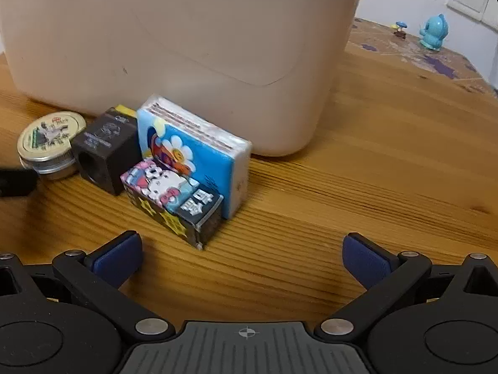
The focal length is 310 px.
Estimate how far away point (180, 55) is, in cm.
15.5
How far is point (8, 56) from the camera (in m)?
0.193
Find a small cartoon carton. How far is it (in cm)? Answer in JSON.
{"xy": [200, 150], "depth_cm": 14.7}
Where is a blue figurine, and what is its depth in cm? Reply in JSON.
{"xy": [436, 27], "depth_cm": 45.3}
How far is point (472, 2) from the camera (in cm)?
44.2
